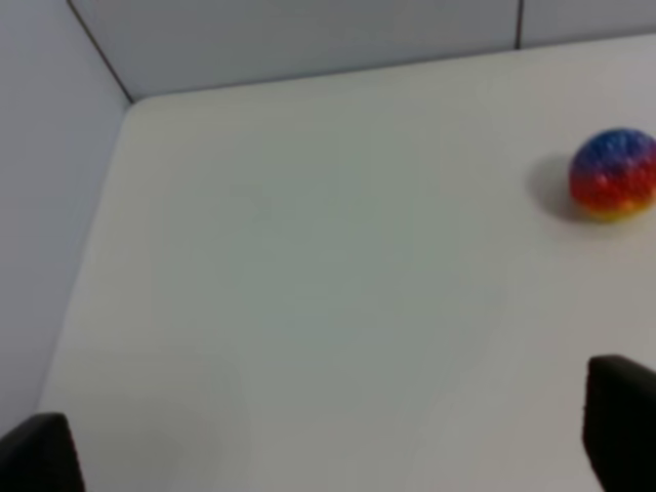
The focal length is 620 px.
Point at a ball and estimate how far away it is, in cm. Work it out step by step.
Location: (613, 168)
Opposite edges: (612, 129), (612, 219)
Apparent size = 219 - 129 = 90 px
Physical size: about 6.9 cm
Distance = focal length * physical size / apparent size = 620 * 6.9 / 90 = 47.5 cm
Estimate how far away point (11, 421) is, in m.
0.497
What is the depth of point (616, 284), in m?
0.476
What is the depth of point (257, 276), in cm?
53.7
